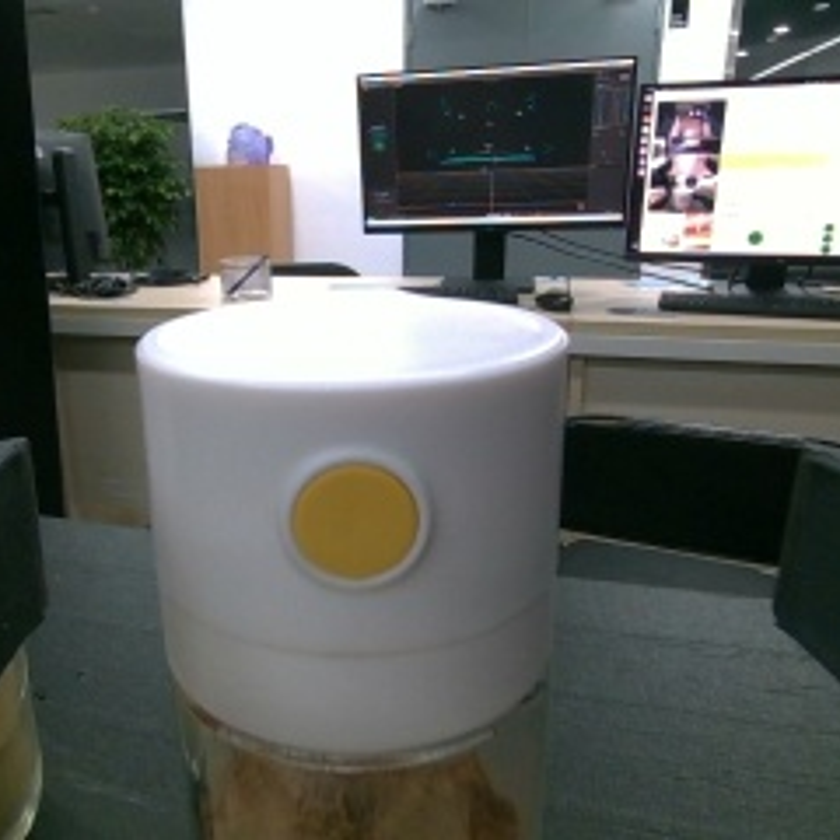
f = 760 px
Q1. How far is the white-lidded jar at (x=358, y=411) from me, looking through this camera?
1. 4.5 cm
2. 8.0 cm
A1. 2

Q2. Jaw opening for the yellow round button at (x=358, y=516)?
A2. 1.4 cm.

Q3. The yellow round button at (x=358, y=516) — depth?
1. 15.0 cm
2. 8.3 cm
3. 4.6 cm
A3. 2

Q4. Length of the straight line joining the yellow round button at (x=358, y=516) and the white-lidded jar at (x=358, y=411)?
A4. 1.2 cm.

